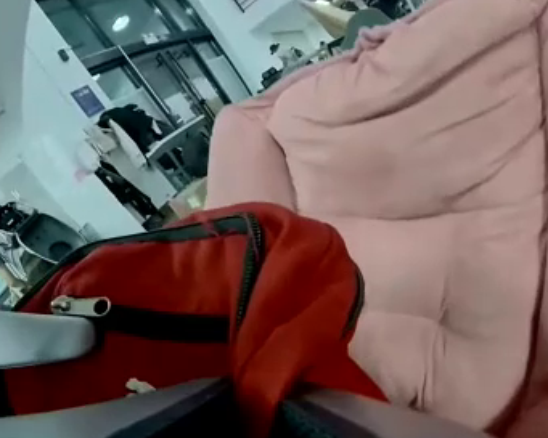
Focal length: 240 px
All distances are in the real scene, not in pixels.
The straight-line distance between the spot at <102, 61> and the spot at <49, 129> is 1.56 m.
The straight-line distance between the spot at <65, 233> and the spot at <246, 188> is 2.07 m.
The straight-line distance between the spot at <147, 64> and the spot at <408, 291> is 4.76 m.
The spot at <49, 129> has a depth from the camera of 2.01 m.
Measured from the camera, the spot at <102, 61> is 2.83 m away.
